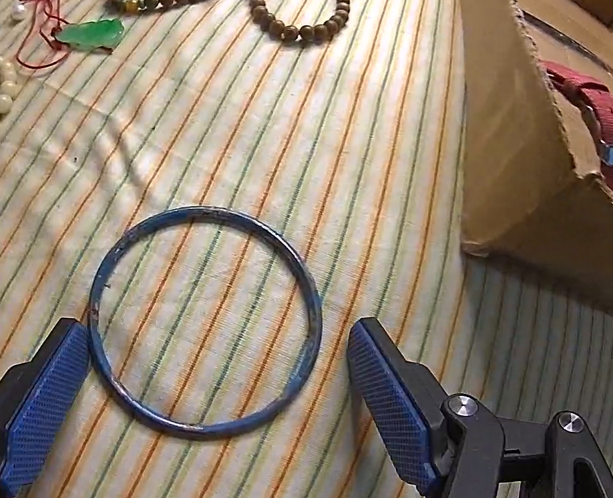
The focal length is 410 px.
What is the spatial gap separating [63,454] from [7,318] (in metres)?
0.05

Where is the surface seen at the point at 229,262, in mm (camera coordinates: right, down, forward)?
(-23, 4, 124)

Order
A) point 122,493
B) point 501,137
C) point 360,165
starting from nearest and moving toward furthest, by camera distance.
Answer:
1. point 122,493
2. point 501,137
3. point 360,165

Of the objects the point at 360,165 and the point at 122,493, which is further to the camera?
the point at 360,165

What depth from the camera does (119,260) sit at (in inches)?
4.61

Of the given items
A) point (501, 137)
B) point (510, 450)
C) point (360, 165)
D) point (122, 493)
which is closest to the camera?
point (510, 450)

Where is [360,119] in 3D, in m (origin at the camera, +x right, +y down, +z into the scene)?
(0.022, -0.048, 0.150)

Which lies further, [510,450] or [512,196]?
[512,196]

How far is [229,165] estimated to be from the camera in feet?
0.44

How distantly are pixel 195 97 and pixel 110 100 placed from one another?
33 mm

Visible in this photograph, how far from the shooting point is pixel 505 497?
0.384ft

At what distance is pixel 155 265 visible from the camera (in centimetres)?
11.9

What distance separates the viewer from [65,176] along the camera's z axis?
0.399ft

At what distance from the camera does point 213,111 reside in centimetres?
14.0

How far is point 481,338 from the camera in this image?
0.13 metres

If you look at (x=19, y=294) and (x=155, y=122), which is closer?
(x=19, y=294)

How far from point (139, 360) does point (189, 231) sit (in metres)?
0.04

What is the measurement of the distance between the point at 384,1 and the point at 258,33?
0.247 ft

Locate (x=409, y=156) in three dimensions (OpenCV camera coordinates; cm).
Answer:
(4.0, -3.4, 14.9)

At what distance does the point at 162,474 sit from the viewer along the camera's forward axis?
0.10 m

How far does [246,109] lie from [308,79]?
1.16 inches

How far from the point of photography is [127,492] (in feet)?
0.32

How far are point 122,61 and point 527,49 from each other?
147 millimetres
